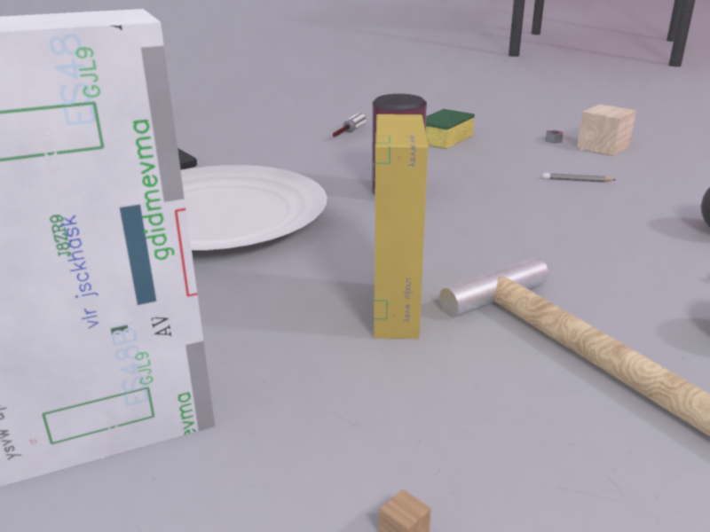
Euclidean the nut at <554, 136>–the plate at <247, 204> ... 51.3 centimetres
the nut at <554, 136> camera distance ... 104.1 centimetres
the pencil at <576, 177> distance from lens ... 89.3 centimetres
